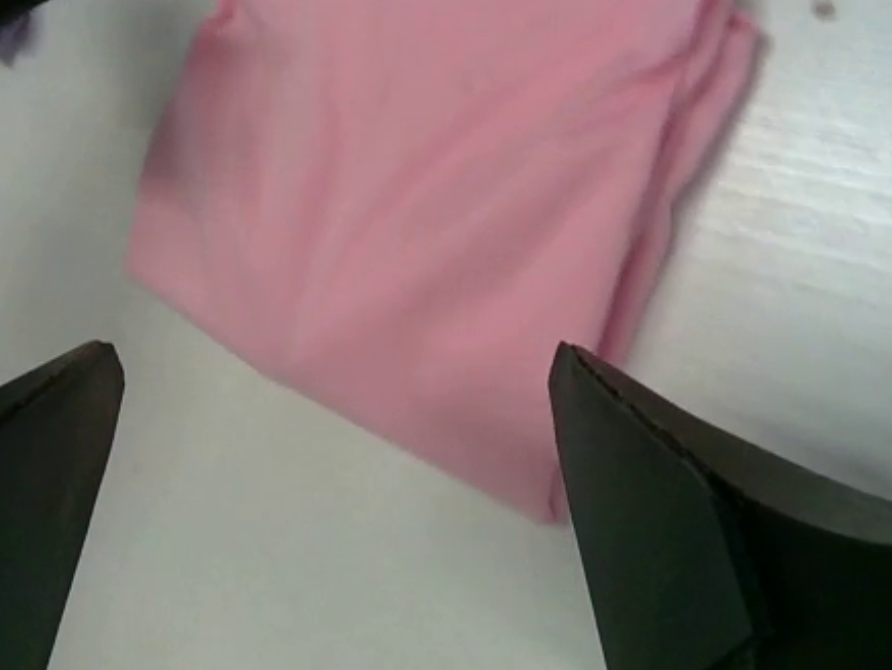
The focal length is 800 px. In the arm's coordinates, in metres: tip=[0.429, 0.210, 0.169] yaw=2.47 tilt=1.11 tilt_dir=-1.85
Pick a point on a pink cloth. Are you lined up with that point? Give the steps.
Pink cloth: pixel (433, 135)
Spot straight below the gripper: (624, 357)
Gap right in the image ≈ -0.057 m
Gap up in the image ≈ 0.078 m
Image right, in the arm's axes = (cos(yaw), sin(yaw)) = (cos(2.47), sin(2.47)) = (-0.783, 0.622)
Image up, in the arm's axes = (-sin(yaw), cos(yaw)) = (-0.622, -0.783)
Move = gap right × image right + gap up × image up = -0.057 × (-0.783, 0.622) + 0.078 × (-0.622, -0.783) = (-0.004, -0.097) m
Target = tip + move = (0.429, 0.210) + (-0.004, -0.097) = (0.425, 0.113) m
Length of the move = √((-0.004)² + (-0.097)²) = 0.097 m
Lined up (within 0.02 m)? 0.097 ≥ 0.02, so no
